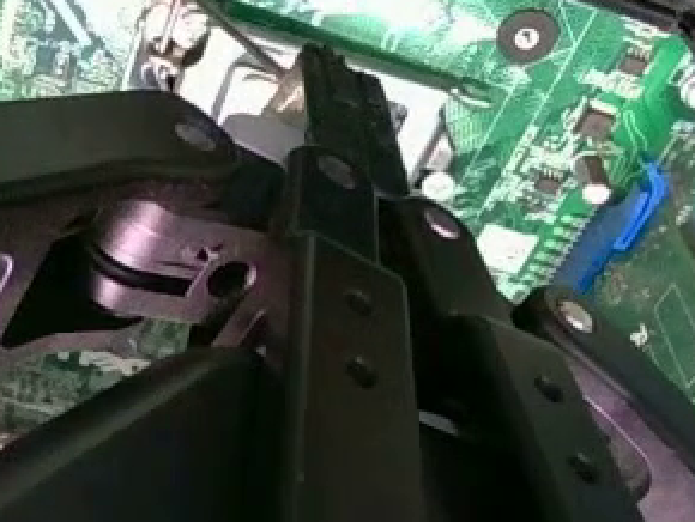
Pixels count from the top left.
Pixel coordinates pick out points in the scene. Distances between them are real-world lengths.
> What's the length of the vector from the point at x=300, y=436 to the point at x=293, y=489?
0.6cm
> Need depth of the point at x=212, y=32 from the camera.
18.5cm
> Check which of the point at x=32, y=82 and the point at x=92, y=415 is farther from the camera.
The point at x=32, y=82
